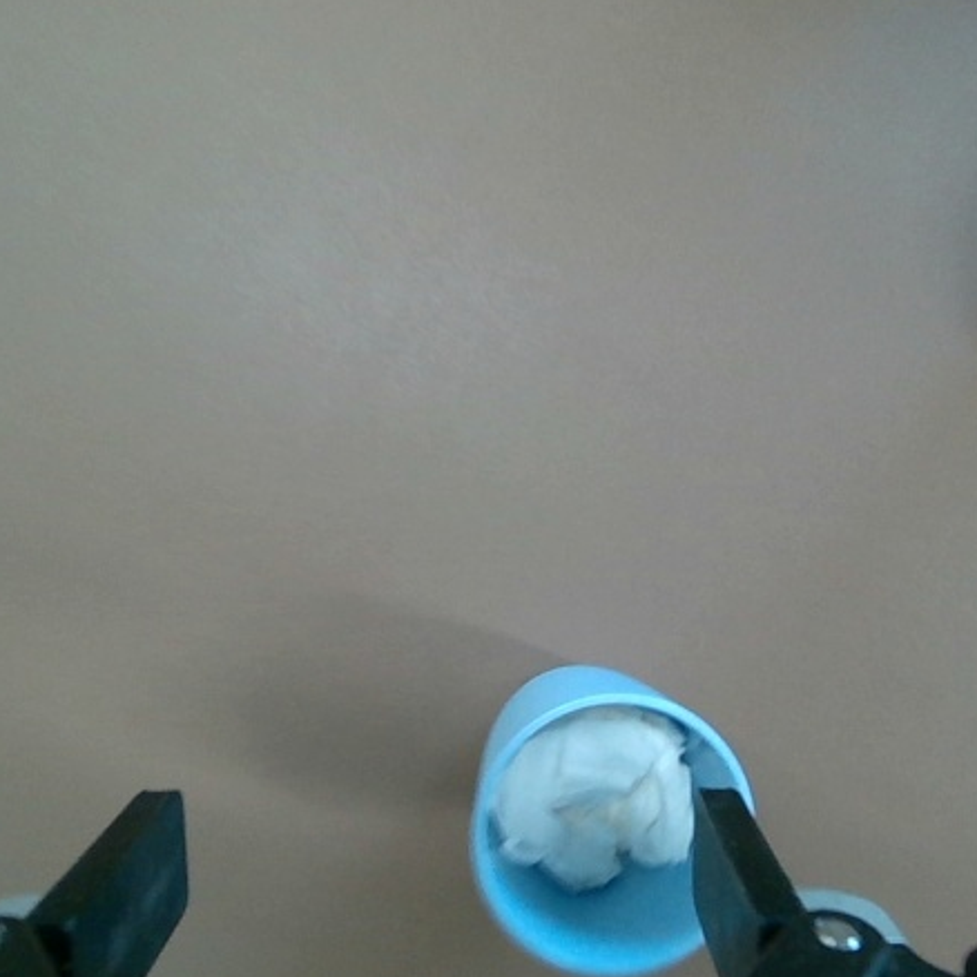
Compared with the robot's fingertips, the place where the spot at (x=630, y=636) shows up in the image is higher.
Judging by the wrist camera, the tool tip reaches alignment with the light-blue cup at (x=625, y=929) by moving down.
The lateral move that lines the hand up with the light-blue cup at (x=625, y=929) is 5.0 centimeters to the right.
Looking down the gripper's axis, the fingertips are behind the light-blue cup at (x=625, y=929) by 9.4 centimeters.
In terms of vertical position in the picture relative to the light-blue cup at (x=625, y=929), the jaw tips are further up.
